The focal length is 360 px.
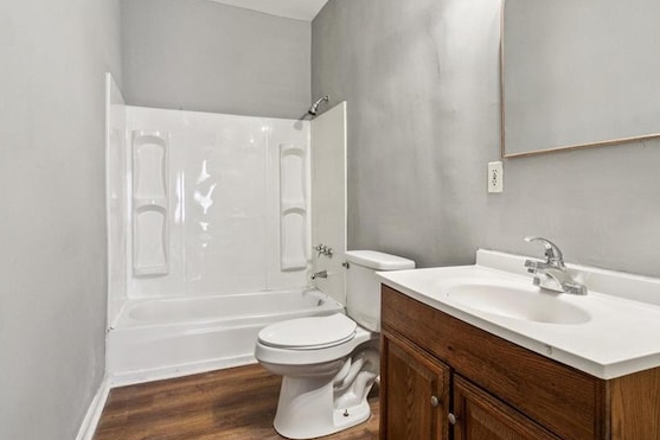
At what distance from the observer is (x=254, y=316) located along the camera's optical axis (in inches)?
102

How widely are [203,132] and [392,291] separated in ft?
7.77

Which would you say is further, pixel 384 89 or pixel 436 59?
pixel 384 89

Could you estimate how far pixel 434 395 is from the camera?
1.06m

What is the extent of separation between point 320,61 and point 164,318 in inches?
98.1

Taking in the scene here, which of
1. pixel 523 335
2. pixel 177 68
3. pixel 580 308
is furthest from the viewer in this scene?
pixel 177 68

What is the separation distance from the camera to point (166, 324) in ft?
7.79

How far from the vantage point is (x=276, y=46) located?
3.33 metres

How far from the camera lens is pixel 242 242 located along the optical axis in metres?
3.17

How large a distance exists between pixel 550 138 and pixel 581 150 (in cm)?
12

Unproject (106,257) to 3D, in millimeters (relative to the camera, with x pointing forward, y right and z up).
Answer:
(2193, -1331, -223)

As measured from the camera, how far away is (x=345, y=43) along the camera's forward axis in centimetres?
269

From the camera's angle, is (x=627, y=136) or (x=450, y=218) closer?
(x=627, y=136)

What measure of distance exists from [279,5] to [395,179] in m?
2.09

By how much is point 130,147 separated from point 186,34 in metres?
1.06

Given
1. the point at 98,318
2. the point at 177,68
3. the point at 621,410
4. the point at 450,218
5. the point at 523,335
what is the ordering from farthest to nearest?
the point at 177,68
the point at 98,318
the point at 450,218
the point at 523,335
the point at 621,410

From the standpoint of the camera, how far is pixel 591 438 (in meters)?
0.64

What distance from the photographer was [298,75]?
3413 mm

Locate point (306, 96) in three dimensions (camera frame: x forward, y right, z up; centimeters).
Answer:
(344, -22, 118)

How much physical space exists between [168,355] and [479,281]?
198cm

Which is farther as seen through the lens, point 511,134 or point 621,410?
point 511,134

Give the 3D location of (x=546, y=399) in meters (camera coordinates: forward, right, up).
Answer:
(0.72, 0.43, -0.36)

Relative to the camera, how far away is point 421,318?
1.14m
